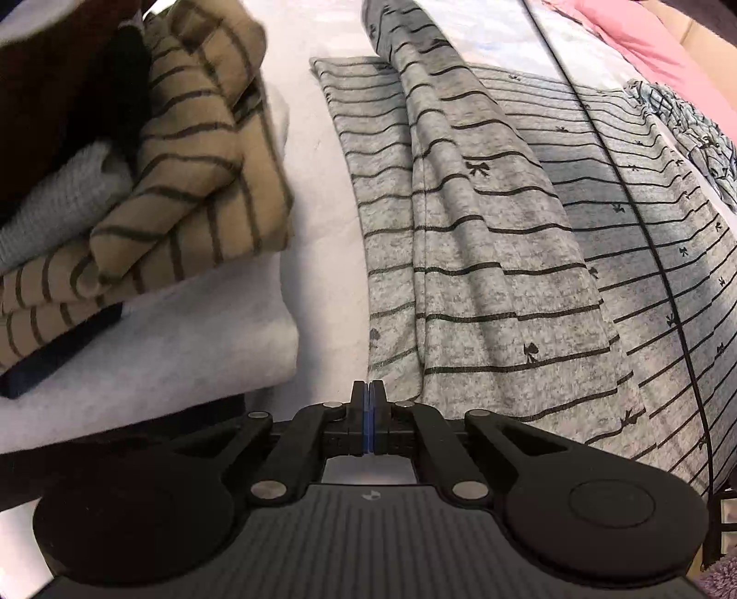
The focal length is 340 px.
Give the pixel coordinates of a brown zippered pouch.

I'd need a view that shows the brown zippered pouch, and this one doesn't.

